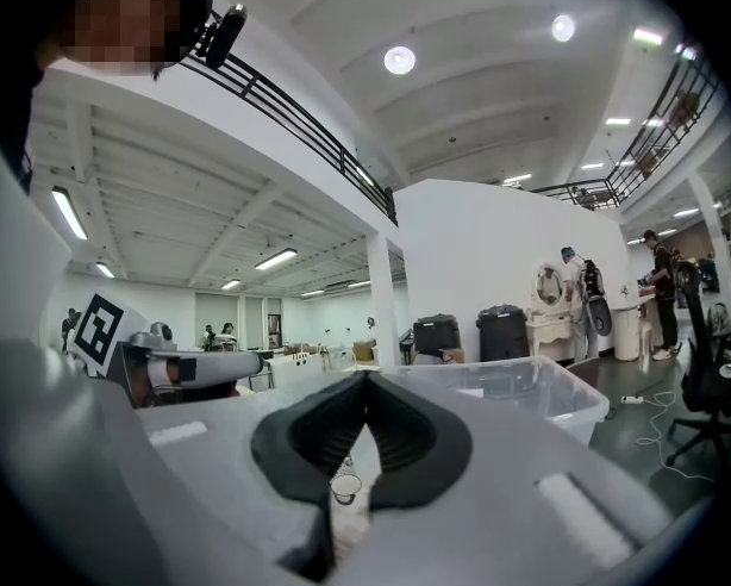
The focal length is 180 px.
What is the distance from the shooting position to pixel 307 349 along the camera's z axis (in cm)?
532.7

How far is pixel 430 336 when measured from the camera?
2.163m

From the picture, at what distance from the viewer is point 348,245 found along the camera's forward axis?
128.69 inches

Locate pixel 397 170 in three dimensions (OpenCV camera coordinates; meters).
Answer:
(0.875, -3.364, 4.319)

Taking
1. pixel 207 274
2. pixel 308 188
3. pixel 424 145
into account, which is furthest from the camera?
pixel 424 145

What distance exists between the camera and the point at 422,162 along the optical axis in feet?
16.879

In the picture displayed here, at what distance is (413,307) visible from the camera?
9.956ft

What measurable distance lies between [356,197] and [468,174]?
616.2 cm

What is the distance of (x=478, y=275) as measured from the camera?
2.530 metres

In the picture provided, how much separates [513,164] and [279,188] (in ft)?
25.876

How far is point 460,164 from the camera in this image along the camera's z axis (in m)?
5.052

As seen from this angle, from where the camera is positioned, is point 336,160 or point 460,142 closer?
point 336,160

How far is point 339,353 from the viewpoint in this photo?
18.305 feet

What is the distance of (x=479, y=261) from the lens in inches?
99.86

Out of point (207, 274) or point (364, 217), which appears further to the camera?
point (207, 274)

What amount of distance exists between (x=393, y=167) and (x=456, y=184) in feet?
6.926

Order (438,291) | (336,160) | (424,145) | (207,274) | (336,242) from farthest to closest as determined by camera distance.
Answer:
(424,145) > (207,274) > (336,242) > (438,291) > (336,160)

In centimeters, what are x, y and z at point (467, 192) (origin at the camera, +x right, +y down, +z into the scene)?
(181.6, -177.5, 267.7)

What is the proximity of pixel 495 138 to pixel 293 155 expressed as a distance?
6.410 meters

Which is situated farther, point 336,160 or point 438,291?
point 438,291

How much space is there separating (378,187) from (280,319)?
4791mm

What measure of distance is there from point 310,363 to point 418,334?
3.228m

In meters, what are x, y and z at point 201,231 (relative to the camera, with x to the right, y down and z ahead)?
(-2.454, -0.890, 2.050)
